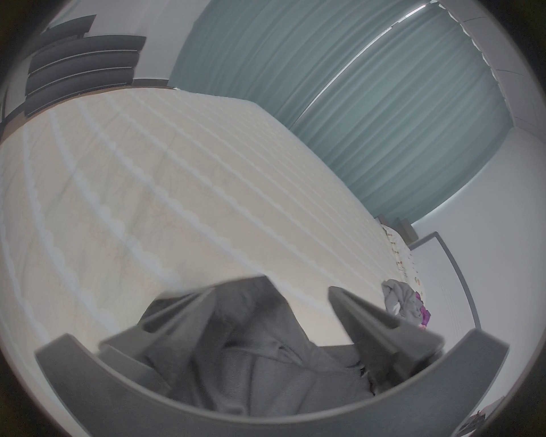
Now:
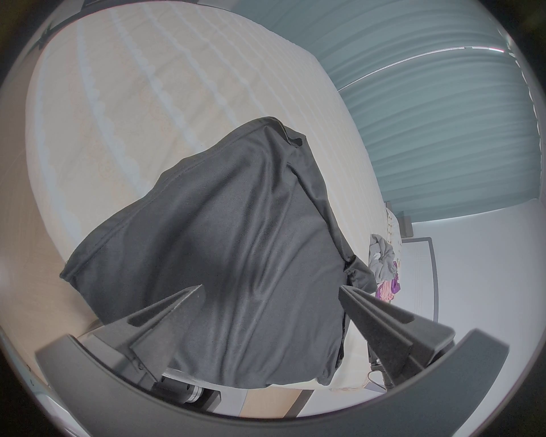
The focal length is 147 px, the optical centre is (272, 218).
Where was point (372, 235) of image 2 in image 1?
[383, 285]
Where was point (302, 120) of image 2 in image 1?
[242, 222]
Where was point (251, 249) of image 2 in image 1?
out of view
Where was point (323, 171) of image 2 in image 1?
[296, 286]
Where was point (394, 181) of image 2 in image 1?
[379, 194]
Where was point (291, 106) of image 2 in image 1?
[216, 210]
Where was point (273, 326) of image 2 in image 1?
out of view
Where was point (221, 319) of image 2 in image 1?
out of view
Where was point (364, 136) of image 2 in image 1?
[333, 163]
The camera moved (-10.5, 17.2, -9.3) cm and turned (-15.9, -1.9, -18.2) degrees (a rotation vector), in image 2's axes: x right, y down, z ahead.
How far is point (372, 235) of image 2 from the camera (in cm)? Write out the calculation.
Match in image 1: (383, 285)
Lens distortion: too large to triangulate
Depth ~ 61.3 cm
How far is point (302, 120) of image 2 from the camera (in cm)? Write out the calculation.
Match in image 1: (242, 222)
Lens distortion: too large to triangulate
Depth ~ 32.1 cm
